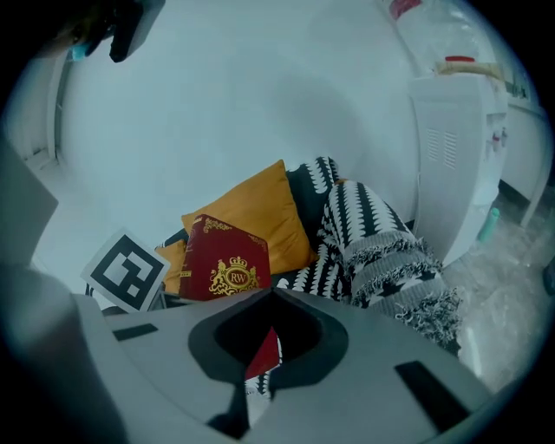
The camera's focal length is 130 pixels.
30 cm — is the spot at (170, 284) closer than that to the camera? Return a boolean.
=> False
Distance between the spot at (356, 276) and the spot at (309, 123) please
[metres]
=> Looks like 0.470 m.
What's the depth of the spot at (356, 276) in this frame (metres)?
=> Close to 0.202 m.
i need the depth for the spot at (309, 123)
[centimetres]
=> Approximately 38.0 cm.
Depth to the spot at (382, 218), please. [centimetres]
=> About 20.5 cm from the camera.
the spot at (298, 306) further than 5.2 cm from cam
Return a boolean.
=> True
